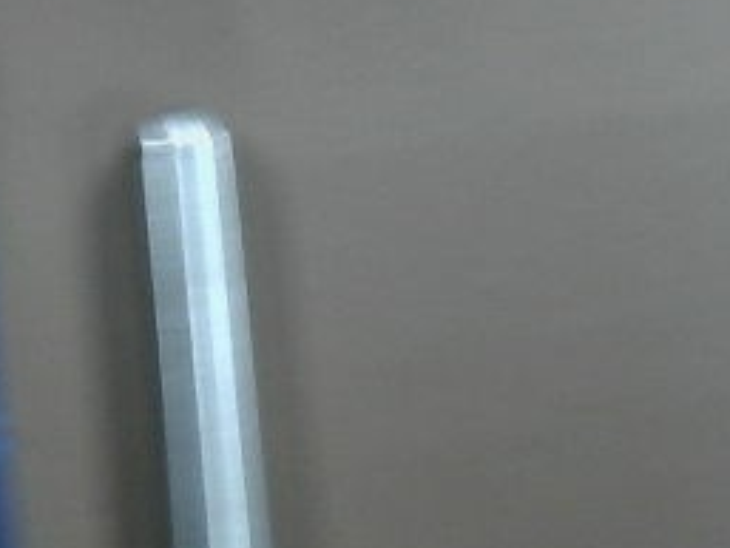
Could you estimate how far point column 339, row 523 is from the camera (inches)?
12.8
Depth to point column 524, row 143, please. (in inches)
12.9
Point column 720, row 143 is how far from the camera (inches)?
13.1
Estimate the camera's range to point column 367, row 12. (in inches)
12.7
